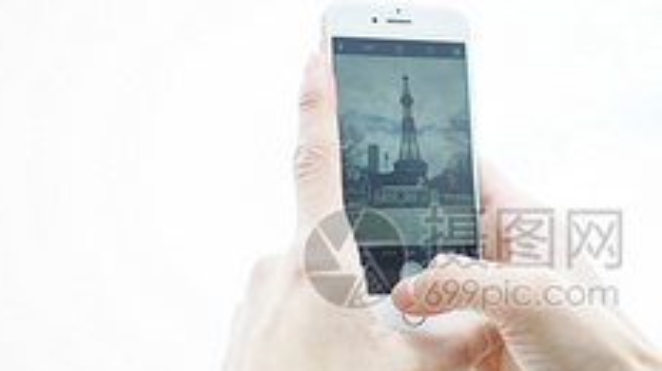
[INFO] the white smartphone aperture needed: 60 mm.
